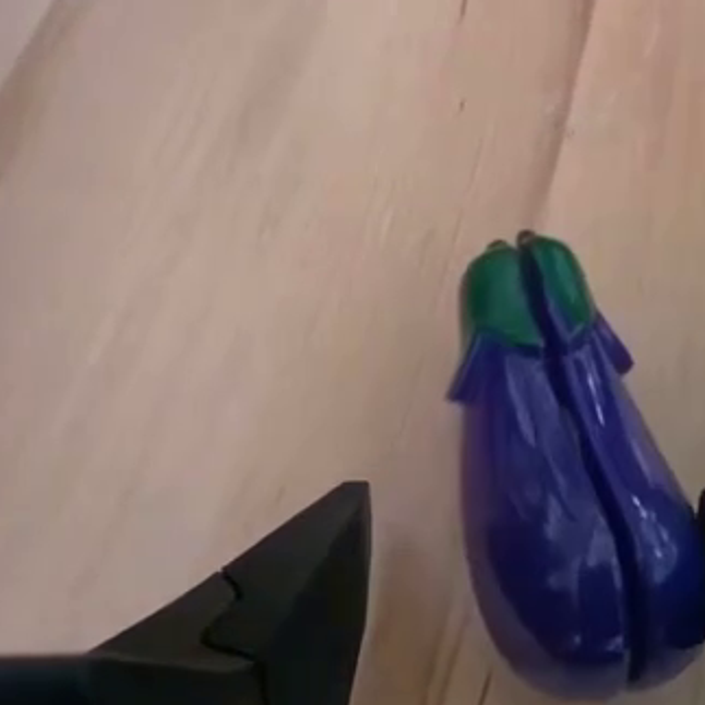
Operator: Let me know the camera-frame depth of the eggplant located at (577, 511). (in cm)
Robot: about 9.5 centimeters
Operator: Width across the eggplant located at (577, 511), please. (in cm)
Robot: about 3.0 centimeters
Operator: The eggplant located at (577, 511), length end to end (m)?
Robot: about 0.072 meters
